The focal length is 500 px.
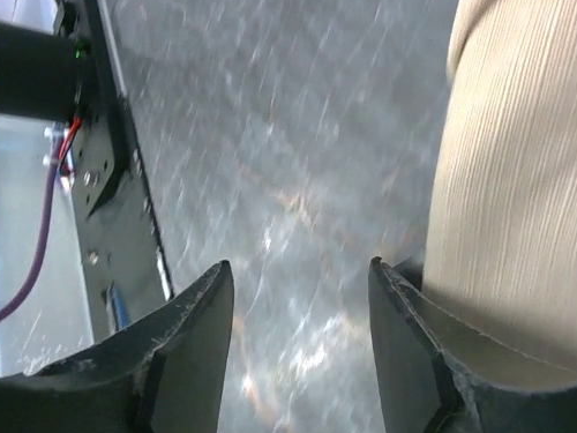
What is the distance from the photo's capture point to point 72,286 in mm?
397

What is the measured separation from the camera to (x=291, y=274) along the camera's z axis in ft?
0.619

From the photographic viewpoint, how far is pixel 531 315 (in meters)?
0.116

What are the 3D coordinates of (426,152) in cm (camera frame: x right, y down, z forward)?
(4.0, -1.8, 14.2)

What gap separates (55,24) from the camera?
1.363 ft

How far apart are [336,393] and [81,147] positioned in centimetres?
28.1

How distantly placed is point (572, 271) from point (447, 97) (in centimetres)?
5.7

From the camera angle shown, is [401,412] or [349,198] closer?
[401,412]

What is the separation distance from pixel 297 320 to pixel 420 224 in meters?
0.065

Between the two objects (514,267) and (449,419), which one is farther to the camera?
(514,267)

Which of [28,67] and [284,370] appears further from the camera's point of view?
[28,67]

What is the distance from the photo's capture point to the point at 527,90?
114 millimetres

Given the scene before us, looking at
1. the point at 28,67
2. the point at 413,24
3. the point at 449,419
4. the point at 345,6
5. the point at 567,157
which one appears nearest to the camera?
the point at 449,419

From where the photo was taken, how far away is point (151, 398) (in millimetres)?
71

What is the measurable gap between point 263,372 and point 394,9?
0.141 meters

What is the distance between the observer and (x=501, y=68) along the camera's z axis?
117 millimetres

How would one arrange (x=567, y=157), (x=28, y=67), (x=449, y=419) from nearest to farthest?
(x=449, y=419) → (x=567, y=157) → (x=28, y=67)

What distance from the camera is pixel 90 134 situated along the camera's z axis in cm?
35.1

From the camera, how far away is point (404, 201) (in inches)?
5.81

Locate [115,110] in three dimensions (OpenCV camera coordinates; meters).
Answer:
(-0.113, -0.070, 0.331)

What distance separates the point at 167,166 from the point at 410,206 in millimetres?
166

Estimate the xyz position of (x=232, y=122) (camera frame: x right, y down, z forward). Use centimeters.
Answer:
(-2.5, -4.2, 22.5)

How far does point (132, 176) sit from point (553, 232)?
0.845ft
